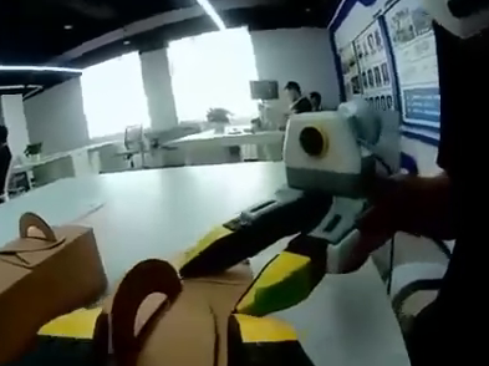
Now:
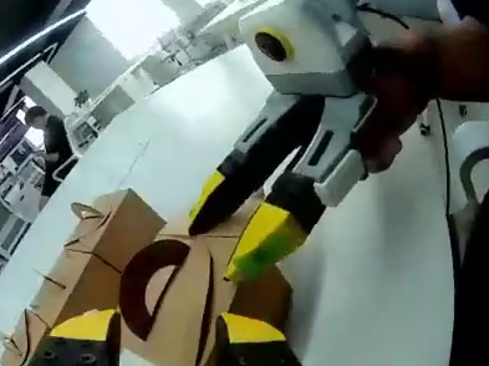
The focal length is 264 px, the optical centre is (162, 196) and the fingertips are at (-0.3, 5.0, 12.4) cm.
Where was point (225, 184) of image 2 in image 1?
[231, 238]
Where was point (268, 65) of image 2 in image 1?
[298, 157]
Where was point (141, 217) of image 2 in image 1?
[91, 259]
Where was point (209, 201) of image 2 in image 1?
[211, 247]
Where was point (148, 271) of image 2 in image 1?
[147, 288]
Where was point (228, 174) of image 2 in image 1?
[237, 230]
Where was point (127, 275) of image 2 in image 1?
[125, 284]
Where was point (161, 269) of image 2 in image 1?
[156, 293]
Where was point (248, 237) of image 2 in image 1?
[269, 274]
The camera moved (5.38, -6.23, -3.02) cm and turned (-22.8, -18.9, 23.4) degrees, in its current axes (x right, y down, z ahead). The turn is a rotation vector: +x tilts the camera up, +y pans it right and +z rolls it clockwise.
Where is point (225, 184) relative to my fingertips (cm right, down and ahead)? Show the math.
Same point in image 1: (231, 238)
Lens distortion: small
Without the rotation = (231, 238) rotated by (22.8, 18.9, -23.4) degrees = (331, 72)
Parallax in y = 72 − 184 = -112 px
Pixels from centre = 72 − 196 = -124 px
Depth = (focal length × move down − pixels from centre × move ahead) ÷ parallax = (264 × (-6.23) − (-124) × (-3.02)) ÷ (-112) = (-1644.72 − 374.48) ÷ (-112) = -2019.2 ÷ (-112) = 18.0 cm
Right of the camera = (x − centre x) × depth ÷ focal length = (225 − 162) × 18.0 ÷ 264 = 4.3 cm
Down from the camera = (y − centre y) × depth ÷ focal length = (184 − 196) × 18.0 ÷ 264 = -0.8 cm
From the fingertips = (right, down, depth) − fingertips = (4.3, -0.8, 18.0) − (-0.3, 5.0, 12.4) = (4.6, -5.8, 5.6) cm
Between the fingers? no
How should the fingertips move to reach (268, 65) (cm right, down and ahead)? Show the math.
Same point in image 1: (298, 157)
Lens distortion: significant, but it mostly cancels in the depth
Without the rotation = (298, 157) rotated by (22.8, 18.9, -23.4) degrees = (418, -108)
Parallax in y = -108 − 65 = -173 px
Pixels from centre = -108 − 196 = -304 px
Depth = (focal length × move down − pixels from centre × move ahead) ÷ parallax = (264 × (-6.23) − (-304) × (-3.02)) ÷ (-173) = (-1644.72 − 918.08) ÷ (-173) = -2562.8 ÷ (-173) = 14.8 cm
Right of the camera ≈ 6.9 cm
Down from the camera ≈ -8.7 cm
From the fingertips = (right, down, depth) − fingertips = (6.9, -8.7, 14.8) − (-0.3, 5.0, 12.4) = (7.2, -13.7, 2.4) cm
Between the fingers? no
